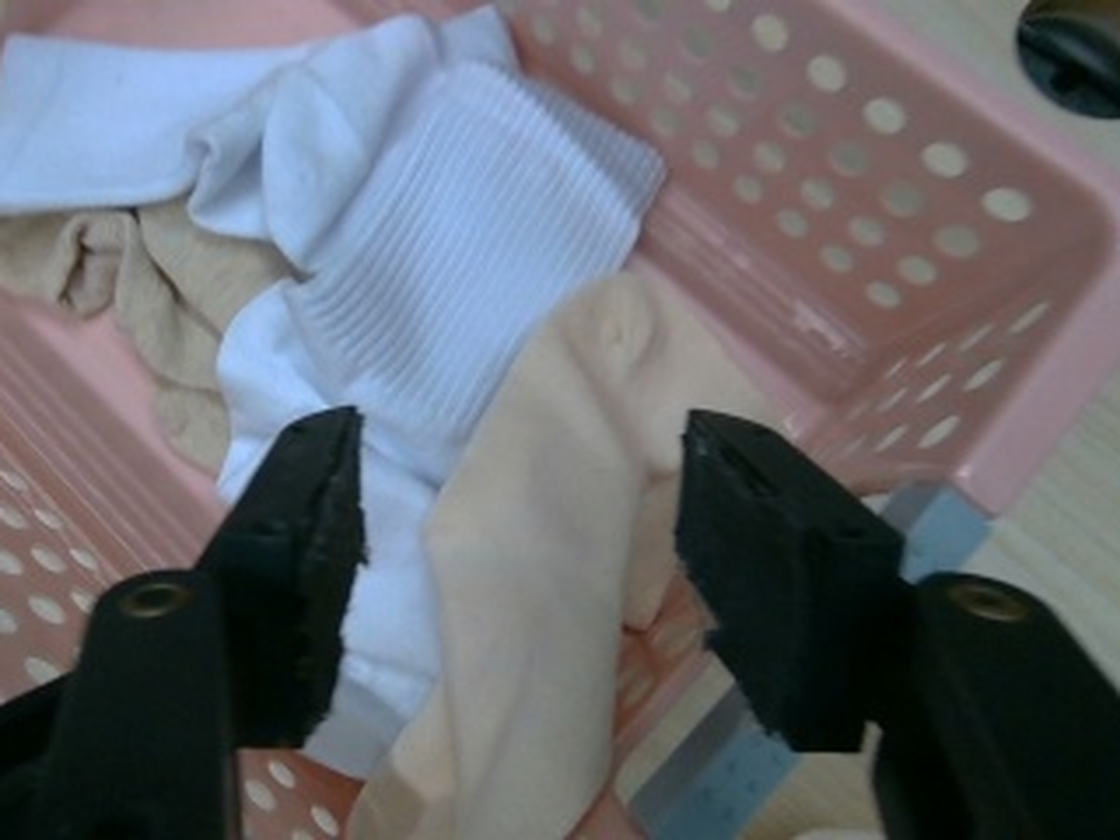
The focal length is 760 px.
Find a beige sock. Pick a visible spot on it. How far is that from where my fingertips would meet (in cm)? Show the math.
Where the fingertips would meet: at (513, 477), depth ~ 11.2 cm
Beige sock: at (554, 509), depth ~ 17.2 cm
Forward = object depth - fingertip depth = 17.2 - 11.2 = 6.0 cm
Right of the fingertips ~ 1.4 cm
Down from the fingertips ~ 1.2 cm
Straight-line distance = sqrt(forward**2 + right**2 + down**2) = sqrt(6.0**2 + 1.4**2 + 1.2**2) = 6.3 cm
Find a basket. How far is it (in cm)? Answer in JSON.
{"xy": [922, 264], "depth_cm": 18.0}
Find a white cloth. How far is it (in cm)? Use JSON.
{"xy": [488, 218], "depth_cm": 20.8}
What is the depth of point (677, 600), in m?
0.200
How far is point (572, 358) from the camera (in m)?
0.188
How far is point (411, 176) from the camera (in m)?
0.208
